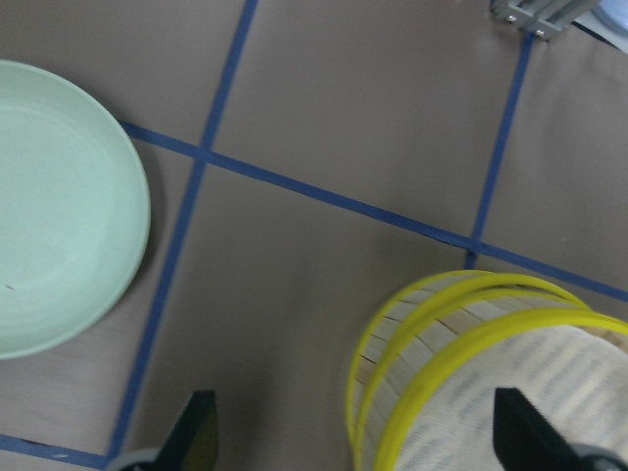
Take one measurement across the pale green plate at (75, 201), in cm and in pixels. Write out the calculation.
Physical span ≈ 17.4 cm
Edge pixels: (75, 85), (75, 335)
Span in pixels = 335 - 85 = 250 px
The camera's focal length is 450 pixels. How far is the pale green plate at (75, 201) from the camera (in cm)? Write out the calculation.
Distance from the camera = focal length * physical span / span in pixels = 450 * 17.4 / 250 = 31.3 cm
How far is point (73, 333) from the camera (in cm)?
31.1
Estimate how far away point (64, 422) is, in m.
0.328
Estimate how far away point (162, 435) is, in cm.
34.2
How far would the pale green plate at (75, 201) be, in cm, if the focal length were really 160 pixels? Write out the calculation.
Distance from the camera = focal length * physical span / span in pixels = 160 * 17.4 / 250 = 11.1 cm
